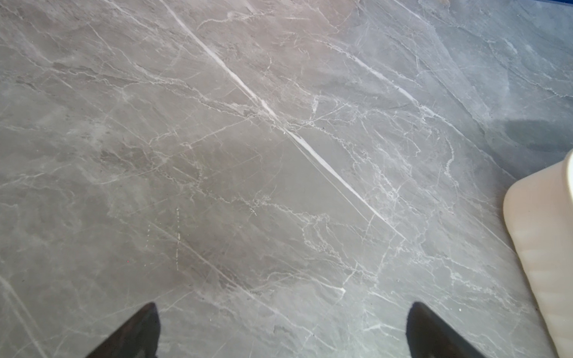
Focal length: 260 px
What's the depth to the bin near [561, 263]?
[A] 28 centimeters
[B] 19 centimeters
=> [B] 19 centimeters
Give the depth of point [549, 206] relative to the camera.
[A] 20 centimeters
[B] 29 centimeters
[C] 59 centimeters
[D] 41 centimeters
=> [A] 20 centimeters
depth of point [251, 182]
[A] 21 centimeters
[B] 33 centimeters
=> [A] 21 centimeters
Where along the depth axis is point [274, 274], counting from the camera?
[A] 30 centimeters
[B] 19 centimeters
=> [B] 19 centimeters
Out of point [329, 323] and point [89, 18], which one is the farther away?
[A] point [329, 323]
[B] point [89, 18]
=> [B] point [89, 18]
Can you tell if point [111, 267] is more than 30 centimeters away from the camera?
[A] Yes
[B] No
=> [B] No
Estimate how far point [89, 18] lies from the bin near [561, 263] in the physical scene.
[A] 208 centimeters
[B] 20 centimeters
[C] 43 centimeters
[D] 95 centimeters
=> [C] 43 centimeters
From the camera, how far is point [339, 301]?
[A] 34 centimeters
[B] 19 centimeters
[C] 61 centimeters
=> [B] 19 centimeters
